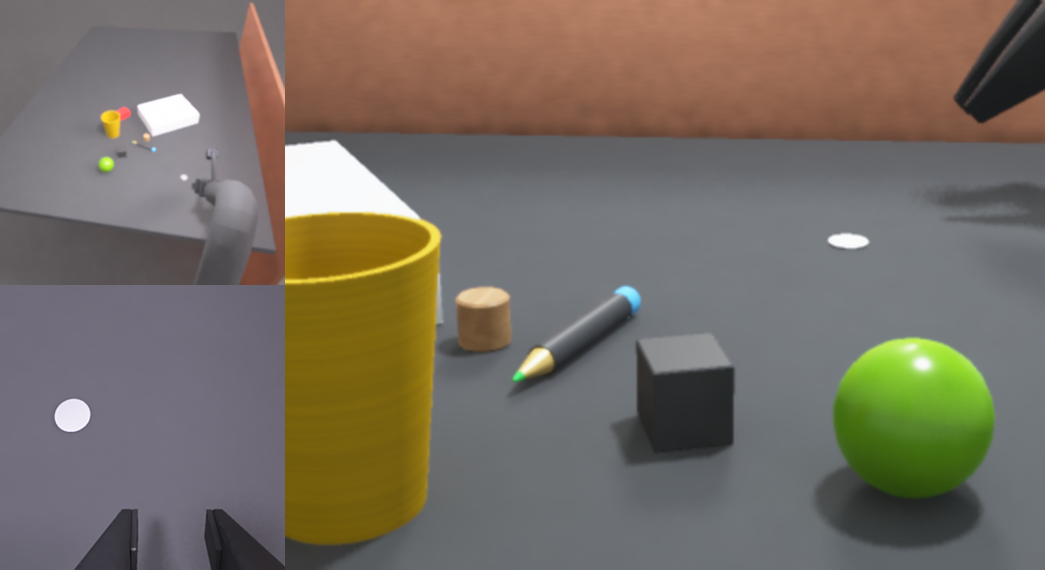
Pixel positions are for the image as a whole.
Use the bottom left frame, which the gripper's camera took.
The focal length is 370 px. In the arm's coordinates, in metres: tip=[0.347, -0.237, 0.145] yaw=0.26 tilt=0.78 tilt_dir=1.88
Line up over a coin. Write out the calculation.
Coin: pixel (72, 416)
Going straight down, the gripper lands at: (169, 536)
Gap right in the image: about -0.062 m
Gap up in the image: about 0.077 m
Image right, in the arm's axes = (cos(yaw), sin(yaw)) = (cos(0.26), sin(0.26)) = (0.966, 0.257)
Image up, in the arm's axes = (-sin(yaw), cos(yaw)) = (-0.257, 0.966)
Move = gap right * image right + gap up * image up = -0.062 * (0.966, 0.257) + 0.077 * (-0.257, 0.966) = (-0.080, 0.058) m
Target = tip + move = (0.347, -0.237) + (-0.080, 0.058) = (0.267, -0.179) m
Distance to move = sqrt((-0.080)^2 + 0.058^2) = 0.099 m
Lined up before moving (within 0.02 m)? 0.099 >= 0.02, so no
